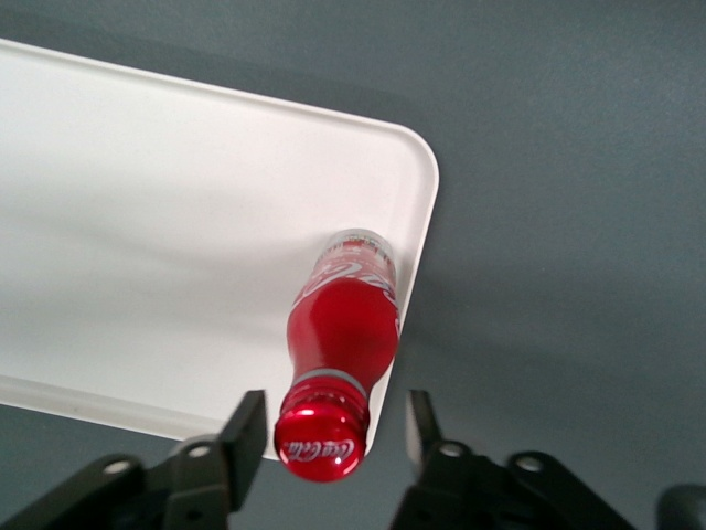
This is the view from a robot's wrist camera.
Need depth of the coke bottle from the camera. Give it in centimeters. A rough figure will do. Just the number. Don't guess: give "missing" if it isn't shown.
16

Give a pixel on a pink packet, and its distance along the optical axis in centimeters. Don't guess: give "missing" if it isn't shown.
missing

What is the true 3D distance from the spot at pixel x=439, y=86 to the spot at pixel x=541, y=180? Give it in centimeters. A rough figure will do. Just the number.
9

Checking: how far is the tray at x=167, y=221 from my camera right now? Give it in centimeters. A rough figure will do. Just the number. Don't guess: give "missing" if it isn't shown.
30

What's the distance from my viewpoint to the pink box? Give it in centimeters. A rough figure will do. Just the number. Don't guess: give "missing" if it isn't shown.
missing

